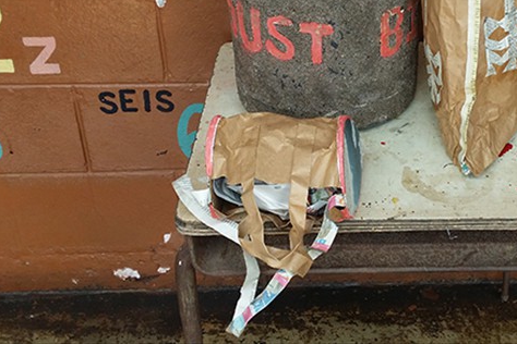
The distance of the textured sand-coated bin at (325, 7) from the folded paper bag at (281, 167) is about 0.23 meters.
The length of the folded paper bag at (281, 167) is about 0.30 meters.
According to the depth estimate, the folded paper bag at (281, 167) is 1.53 meters from the camera.
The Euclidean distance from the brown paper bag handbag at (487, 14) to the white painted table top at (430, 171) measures 0.25 meters.
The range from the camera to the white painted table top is 1.63 meters.
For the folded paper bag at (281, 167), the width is 0.20 meters.
